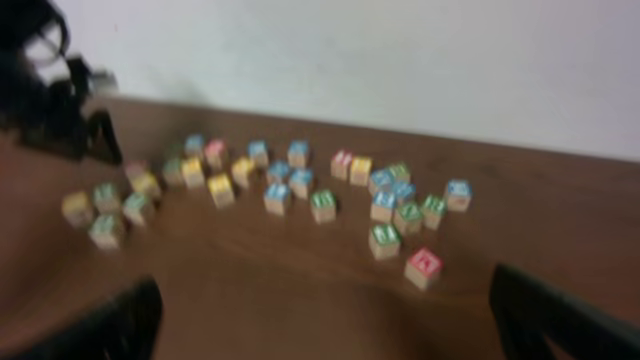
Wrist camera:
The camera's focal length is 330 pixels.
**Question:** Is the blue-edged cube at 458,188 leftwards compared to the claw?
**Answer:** nope

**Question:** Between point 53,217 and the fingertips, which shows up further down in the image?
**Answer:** the fingertips

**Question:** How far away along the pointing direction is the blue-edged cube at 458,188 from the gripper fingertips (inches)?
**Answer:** 14.0 inches

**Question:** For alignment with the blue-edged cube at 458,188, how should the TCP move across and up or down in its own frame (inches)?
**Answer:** right 8.1 inches and down 5.5 inches

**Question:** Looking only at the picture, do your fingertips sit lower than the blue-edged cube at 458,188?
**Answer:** yep

